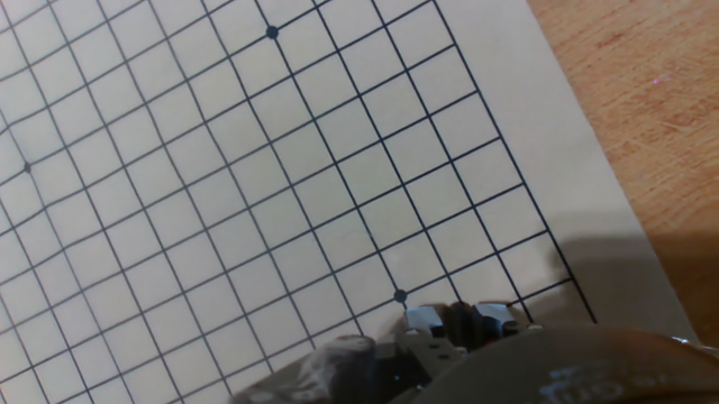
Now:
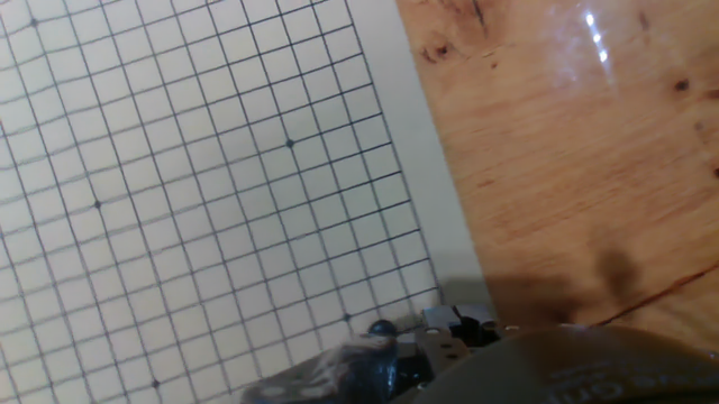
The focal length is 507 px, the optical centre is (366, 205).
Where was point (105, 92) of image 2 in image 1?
[17, 9]
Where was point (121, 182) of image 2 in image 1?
[54, 132]
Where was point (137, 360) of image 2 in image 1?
[110, 381]
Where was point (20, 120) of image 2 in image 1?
out of view
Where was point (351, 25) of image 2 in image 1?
out of view
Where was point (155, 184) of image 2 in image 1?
[96, 128]
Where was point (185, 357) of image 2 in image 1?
[172, 373]
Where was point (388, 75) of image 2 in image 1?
out of view
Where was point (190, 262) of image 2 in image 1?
[158, 234]
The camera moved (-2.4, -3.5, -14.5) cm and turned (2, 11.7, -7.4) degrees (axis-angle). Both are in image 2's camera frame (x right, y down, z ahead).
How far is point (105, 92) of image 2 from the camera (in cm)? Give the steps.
Same point in image 1: (17, 9)
Lens distortion: small
Corrected for the turn = (17, 9) rotated by (-2, -11.7, 7.4) degrees = (-121, -62)
Parallax in x = -121 - 105 = -226 px
Pixels from centre = -121 - 366 = -487 px
Depth = (focal length * move right - pixels from centre * move ahead) / parallax = (507 * (-2.4) - (-487) * (-14.5)) / (-226) = (-1216.8 - 7061.5) / (-226) = -8278.3 / (-226) = 36.6 cm
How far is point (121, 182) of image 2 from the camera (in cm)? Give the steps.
Same point in image 1: (54, 132)
Lens distortion: small
Corrected for the turn = (54, 132) rotated by (-2, -11.7, 7.4) degrees = (-95, 86)
Parallax in x = -95 - 121 = -216 px
Pixels from centre = -95 - 366 = -461 px
Depth = (focal length * move right - pixels from centre * move ahead) / parallax = (507 * (-2.4) - (-461) * (-14.5)) / (-216) = (-1216.8 - 6684.5) / (-216) = -7901.3 / (-216) = 36.6 cm
